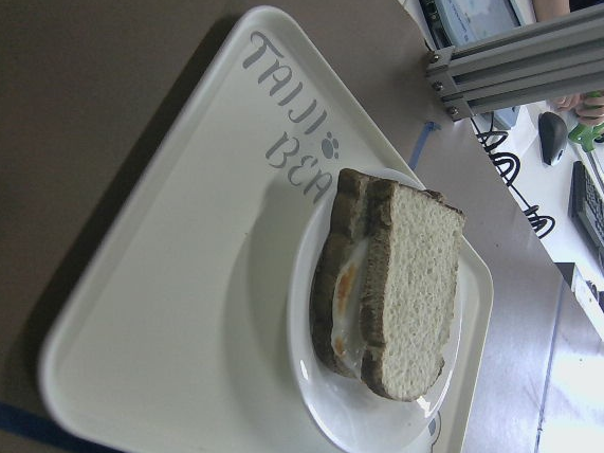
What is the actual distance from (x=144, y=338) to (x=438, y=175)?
1.038 ft

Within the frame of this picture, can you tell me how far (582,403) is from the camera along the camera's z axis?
75.3cm

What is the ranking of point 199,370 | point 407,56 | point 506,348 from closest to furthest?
point 199,370 → point 407,56 → point 506,348

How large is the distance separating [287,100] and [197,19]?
76 mm

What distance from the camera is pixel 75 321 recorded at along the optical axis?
8.71 inches

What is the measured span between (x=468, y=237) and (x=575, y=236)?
744mm

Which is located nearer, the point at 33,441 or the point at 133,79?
the point at 33,441

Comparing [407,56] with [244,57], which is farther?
[407,56]

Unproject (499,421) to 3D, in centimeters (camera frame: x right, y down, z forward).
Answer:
(21.8, 21.5, 53.9)

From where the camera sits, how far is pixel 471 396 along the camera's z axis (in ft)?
1.539

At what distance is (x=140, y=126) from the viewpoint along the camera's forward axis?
250mm

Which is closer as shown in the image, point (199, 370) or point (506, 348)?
point (199, 370)

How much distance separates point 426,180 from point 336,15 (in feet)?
0.549

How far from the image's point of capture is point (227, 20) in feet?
0.954

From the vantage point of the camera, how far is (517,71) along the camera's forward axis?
16.02 inches

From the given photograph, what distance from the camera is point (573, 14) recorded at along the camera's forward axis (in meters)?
0.371

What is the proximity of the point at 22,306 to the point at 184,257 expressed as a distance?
0.079m

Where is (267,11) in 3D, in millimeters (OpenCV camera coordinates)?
(-21, -132, 301)

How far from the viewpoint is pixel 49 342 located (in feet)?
0.683

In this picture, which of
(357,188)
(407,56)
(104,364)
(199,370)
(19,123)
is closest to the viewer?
(19,123)

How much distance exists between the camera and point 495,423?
532 mm

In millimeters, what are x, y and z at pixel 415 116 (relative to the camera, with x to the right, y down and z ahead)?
(101, -98, 435)

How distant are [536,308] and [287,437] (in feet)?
1.474
